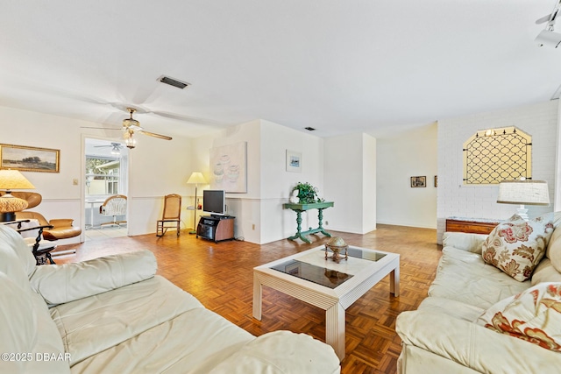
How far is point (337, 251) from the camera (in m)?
2.051
